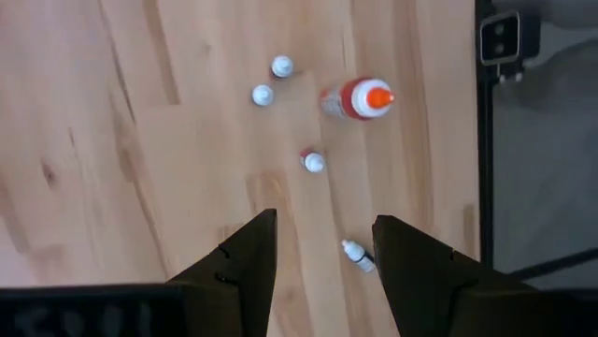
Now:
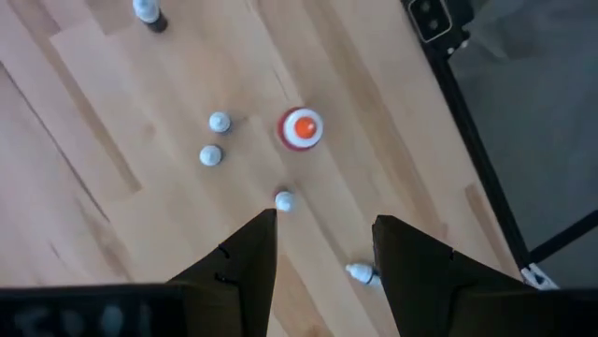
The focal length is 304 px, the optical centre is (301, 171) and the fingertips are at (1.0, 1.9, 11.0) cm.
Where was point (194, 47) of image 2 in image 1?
out of view
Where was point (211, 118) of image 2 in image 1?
[278, 60]
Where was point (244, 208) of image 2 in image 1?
[271, 155]
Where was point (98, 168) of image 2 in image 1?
[143, 69]
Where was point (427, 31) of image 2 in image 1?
[489, 52]
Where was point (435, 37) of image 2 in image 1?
[496, 60]
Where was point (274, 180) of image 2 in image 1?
[308, 139]
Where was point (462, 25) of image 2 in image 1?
[524, 57]
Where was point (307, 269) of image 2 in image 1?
[307, 232]
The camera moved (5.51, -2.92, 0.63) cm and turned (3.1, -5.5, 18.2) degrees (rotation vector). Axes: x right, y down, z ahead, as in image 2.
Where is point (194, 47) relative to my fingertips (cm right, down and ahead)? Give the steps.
Match in image 1: out of view, so can't triangulate
Estimated depth: about 28.6 cm
Right of the camera: about -10.2 cm
Down from the camera: about -11.8 cm
Offset = (right, down, depth) - fingertips = (-10.2, -11.8, 28.6) - (1.0, 1.9, 11.0) = (-11.2, -13.7, 17.6) cm
Would the fingertips close on that exact spot? no
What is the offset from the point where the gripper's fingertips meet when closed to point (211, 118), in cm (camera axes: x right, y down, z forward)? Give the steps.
Match in image 1: (278, 60)
Lens distortion: small
Without the rotation = (278, 60) rotated by (-3.1, 5.5, -18.2) degrees = (277, 87)
Disparity in x = 277 - 211 = 66 px
Pixels from centre = 277 - 301 = -24 px
Depth = (focal length * move right - pixels from centre * move ahead) / disparity = (304 * 5.51 - (-24) * 0.63) / 66 = (1675.04 - (-15.12)) / 66 = 1690.16 / 66 = 25.6 cm
Right of the camera = (x - centre x) * depth / focal length = (211 - 301) * 25.6 / 304 = -7.6 cm
Down from the camera = (y - centre y) * depth / focal length = (118 - 171) * 25.6 / 304 = -4.5 cm
Offset = (right, down, depth) - fingertips = (-7.6, -4.5, 25.6) - (1.0, 1.9, 11.0) = (-8.6, -6.4, 14.6) cm
Would the fingertips close on that exact spot? no
